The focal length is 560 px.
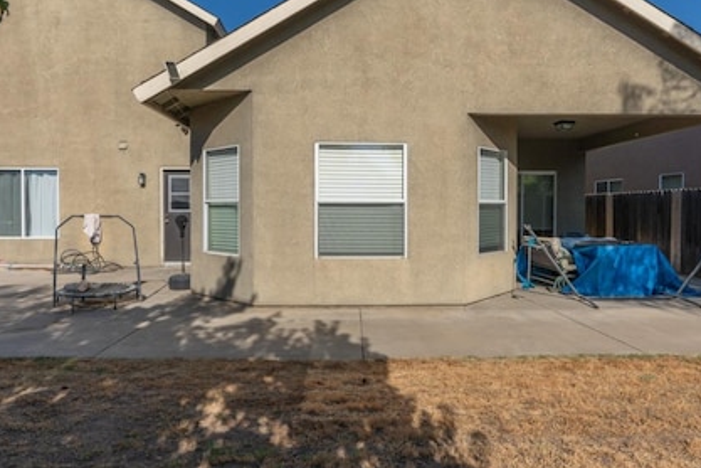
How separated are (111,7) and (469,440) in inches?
514

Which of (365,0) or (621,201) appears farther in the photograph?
(621,201)

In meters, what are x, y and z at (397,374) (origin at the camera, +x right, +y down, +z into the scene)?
(0.44, 1.28, 5.22)

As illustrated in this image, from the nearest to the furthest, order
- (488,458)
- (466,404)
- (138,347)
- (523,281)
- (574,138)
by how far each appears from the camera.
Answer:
(488,458), (466,404), (138,347), (523,281), (574,138)

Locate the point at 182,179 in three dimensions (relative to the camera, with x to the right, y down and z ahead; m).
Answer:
(-4.03, -1.34, 13.36)

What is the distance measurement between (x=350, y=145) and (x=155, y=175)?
703cm

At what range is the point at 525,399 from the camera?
4564 mm

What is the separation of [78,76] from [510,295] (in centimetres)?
1095

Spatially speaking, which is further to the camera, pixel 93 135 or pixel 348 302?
pixel 93 135

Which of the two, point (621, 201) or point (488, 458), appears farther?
point (621, 201)

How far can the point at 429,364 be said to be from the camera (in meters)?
5.51

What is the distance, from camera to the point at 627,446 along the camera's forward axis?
3.74 m

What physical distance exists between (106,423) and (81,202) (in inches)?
411

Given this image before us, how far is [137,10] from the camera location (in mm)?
12993

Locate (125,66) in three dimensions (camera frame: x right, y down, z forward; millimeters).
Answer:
(-5345, -3992, 13059)

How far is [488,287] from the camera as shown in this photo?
8.75 m

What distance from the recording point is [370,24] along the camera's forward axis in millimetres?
7851

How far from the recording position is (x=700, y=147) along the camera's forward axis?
15.1m

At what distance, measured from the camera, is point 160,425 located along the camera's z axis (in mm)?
4137

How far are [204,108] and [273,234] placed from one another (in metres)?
2.53

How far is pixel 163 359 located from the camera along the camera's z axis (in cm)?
576

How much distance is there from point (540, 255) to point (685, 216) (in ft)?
13.1

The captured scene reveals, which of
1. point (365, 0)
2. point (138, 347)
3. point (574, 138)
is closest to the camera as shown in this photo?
point (138, 347)
